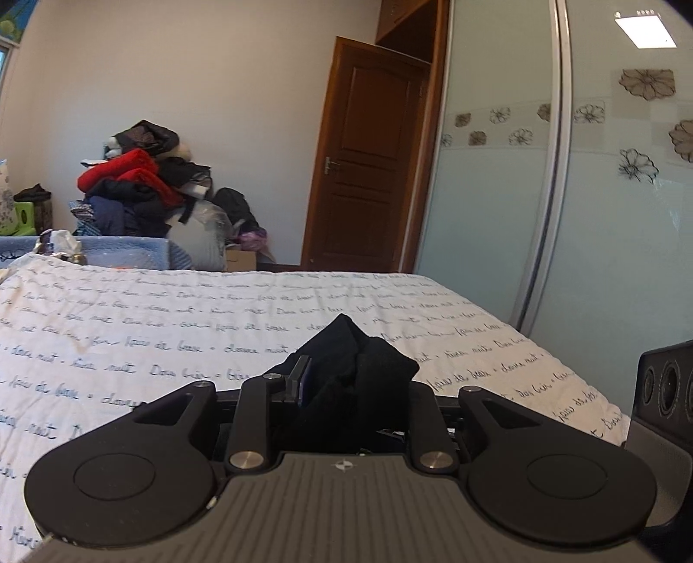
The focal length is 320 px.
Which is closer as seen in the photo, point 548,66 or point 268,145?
point 548,66

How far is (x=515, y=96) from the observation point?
0.92 m

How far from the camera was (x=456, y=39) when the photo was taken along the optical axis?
46.36 inches

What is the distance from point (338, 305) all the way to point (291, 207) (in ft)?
6.39

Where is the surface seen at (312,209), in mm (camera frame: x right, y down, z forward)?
(-242, -640, 2461)

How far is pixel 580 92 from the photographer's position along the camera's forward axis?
64.2 centimetres

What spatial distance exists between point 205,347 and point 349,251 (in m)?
2.27

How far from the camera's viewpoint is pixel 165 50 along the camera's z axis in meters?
1.66

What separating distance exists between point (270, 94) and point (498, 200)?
1886mm

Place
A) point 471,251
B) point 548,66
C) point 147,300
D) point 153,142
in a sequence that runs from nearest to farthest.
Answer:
point 147,300 < point 548,66 < point 471,251 < point 153,142

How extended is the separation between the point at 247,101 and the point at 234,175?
0.59 meters

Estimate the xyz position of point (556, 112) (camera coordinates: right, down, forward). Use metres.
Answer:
(0.685, -0.575, 0.743)

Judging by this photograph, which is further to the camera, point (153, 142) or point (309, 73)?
point (309, 73)

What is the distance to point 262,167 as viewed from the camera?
88.57 inches

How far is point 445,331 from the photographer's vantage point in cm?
57.7

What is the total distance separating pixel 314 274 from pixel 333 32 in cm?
238.2

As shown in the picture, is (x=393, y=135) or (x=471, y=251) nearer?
(x=471, y=251)

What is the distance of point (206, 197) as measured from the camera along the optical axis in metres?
2.07

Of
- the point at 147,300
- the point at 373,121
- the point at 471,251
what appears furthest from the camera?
the point at 373,121

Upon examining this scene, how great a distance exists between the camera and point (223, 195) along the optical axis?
213.5 cm

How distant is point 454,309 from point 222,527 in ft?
2.27

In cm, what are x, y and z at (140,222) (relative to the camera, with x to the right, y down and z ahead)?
(-111.5, -38.1, 148.9)

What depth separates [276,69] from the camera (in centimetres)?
199.9
